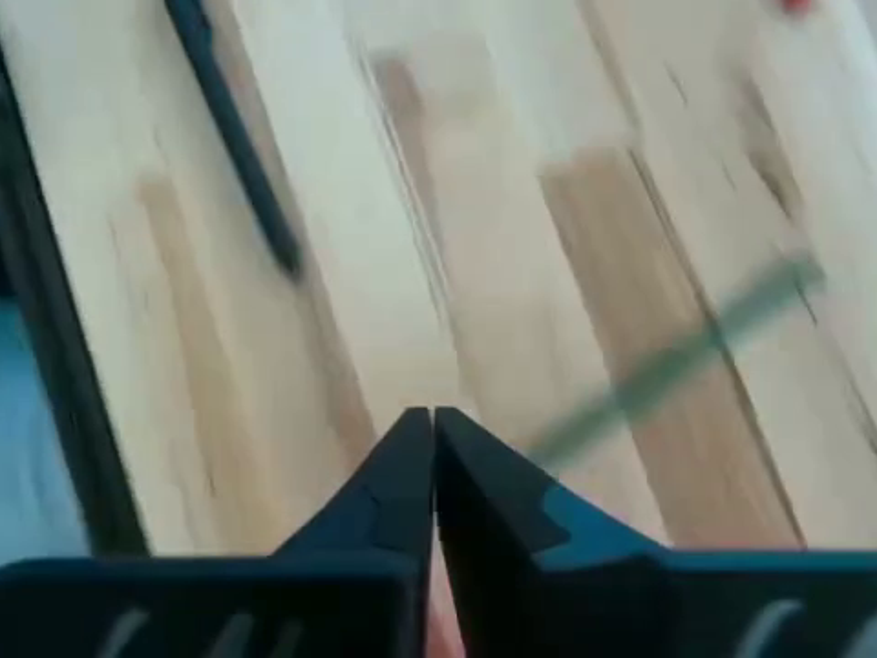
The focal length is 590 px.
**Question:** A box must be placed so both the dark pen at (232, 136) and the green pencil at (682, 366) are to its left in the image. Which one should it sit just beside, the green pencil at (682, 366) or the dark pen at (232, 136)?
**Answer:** The green pencil.

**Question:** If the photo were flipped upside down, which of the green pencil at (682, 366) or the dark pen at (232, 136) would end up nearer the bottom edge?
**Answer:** The dark pen.

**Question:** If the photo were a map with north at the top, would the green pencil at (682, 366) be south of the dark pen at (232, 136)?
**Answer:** Yes.

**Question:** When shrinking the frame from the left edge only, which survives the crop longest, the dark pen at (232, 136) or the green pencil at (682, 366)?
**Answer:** The green pencil.

